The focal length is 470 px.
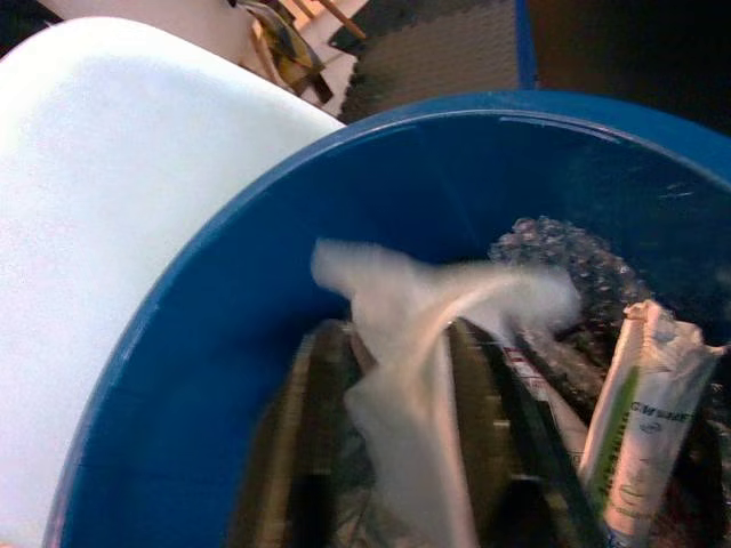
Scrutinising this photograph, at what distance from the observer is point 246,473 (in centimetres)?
7.3

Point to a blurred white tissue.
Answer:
(416, 377)

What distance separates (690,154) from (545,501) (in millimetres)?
96

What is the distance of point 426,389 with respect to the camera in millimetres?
99

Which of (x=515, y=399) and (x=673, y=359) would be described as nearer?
(x=515, y=399)

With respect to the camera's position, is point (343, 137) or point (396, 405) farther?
point (343, 137)

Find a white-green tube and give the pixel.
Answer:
[639, 400]

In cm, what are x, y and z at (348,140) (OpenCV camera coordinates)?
(-0.8, -5.1, 18.1)

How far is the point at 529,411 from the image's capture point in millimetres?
76

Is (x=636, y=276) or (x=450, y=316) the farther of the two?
(x=636, y=276)

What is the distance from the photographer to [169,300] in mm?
220

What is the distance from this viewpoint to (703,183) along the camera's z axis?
121 millimetres

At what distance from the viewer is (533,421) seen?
7.5 centimetres

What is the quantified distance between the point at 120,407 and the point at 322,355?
166 millimetres

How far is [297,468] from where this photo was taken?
6.7 centimetres

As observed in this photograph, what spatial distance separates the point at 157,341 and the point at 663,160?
210 millimetres

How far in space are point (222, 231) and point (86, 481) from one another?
120 mm

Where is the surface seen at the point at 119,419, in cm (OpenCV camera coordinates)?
(-11.4, 6.7, 21.1)

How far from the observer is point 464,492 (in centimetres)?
8.3
